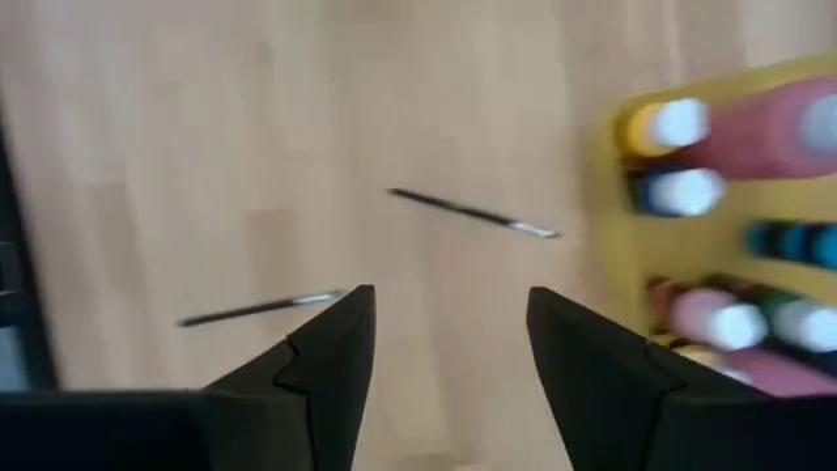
Prompt: Sideways, where's the pink-banded bottle compared to the fingertips (centimetres)? Leave out the unit. Use signs: + is right.
Response: 16.5

Prompt: From the tips of the fingers, how far forward along the approach axis is the pink-banded bottle (centimetres)? Leave out the unit.
Response: 11.6

Prompt: Find the gripper-frame vertical offset from the pointing axis to the pink-banded bottle. Report lengths in centimetres. Leave out the unit. Use signs: + is down.
Response: -2.6

